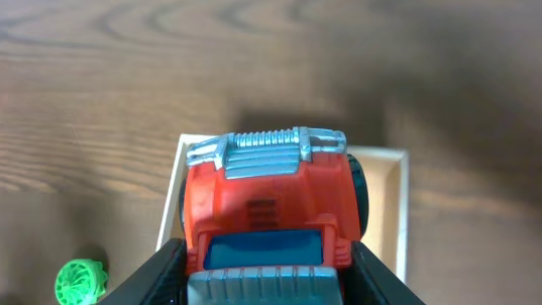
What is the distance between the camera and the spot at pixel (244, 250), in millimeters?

83 mm

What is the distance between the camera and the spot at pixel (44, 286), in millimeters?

387 mm

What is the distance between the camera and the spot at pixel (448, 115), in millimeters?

343 mm

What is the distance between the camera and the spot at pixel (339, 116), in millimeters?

366 mm

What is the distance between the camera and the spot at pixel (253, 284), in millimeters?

75 mm

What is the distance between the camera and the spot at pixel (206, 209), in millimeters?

87 mm

